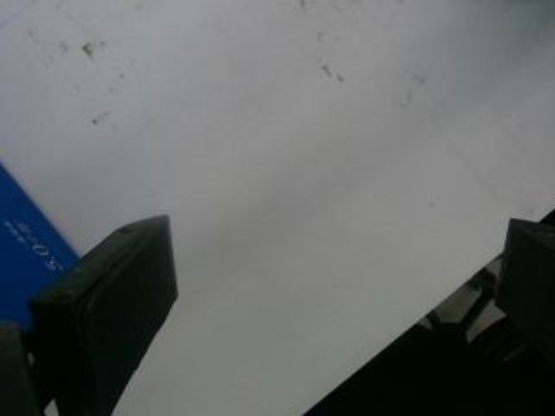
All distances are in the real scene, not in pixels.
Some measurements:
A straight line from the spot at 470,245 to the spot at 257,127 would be 6.2 inches long.
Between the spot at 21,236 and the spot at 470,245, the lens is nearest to the spot at 21,236.
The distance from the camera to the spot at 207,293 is 9.2 inches.
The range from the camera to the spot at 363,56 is 9.2 inches.
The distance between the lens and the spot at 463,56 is 9.3 inches.
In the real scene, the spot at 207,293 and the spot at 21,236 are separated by 4.0 inches, point to point.
